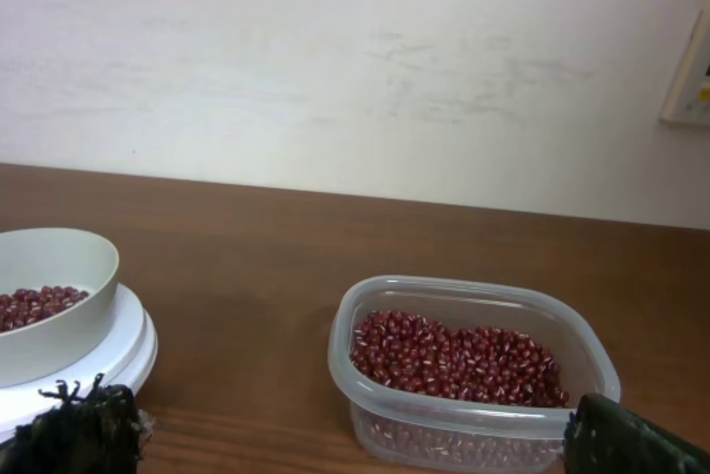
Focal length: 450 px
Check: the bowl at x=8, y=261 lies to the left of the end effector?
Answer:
yep
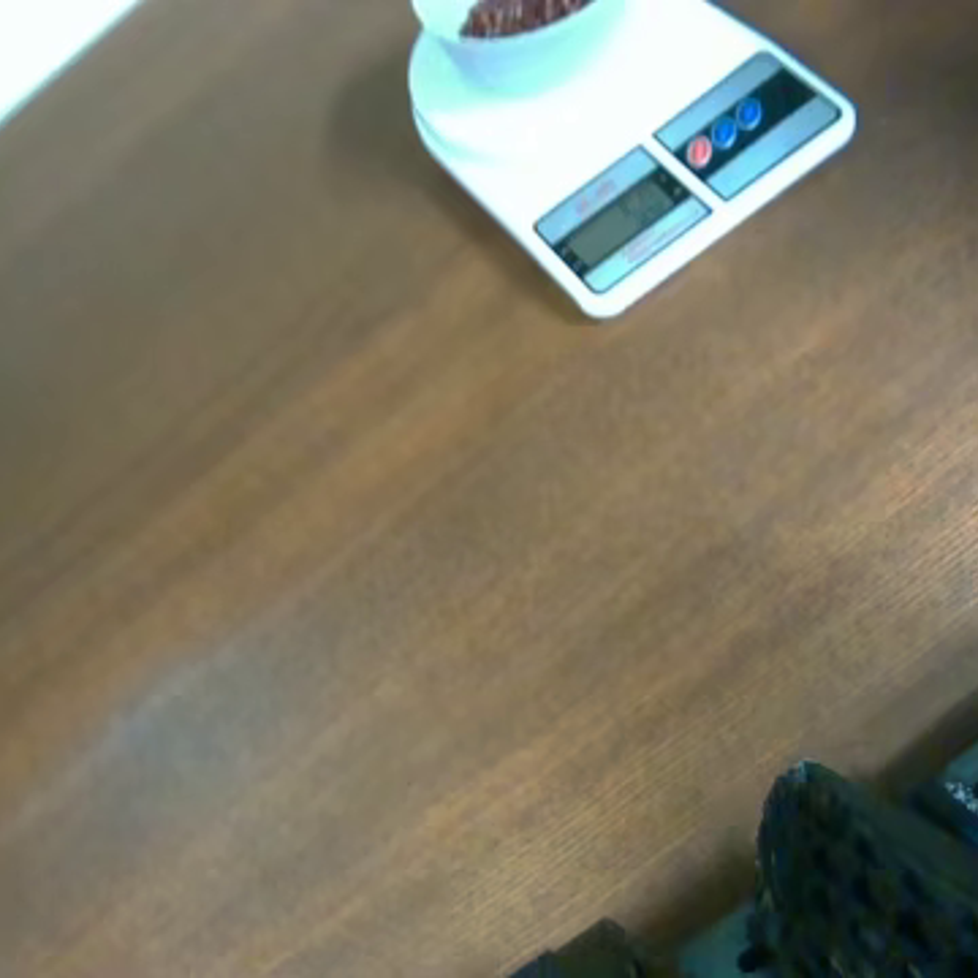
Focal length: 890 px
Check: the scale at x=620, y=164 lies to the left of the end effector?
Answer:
nope
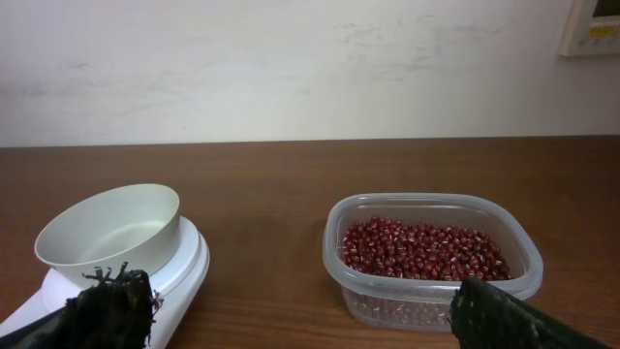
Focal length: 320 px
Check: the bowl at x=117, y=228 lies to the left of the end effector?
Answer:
yep
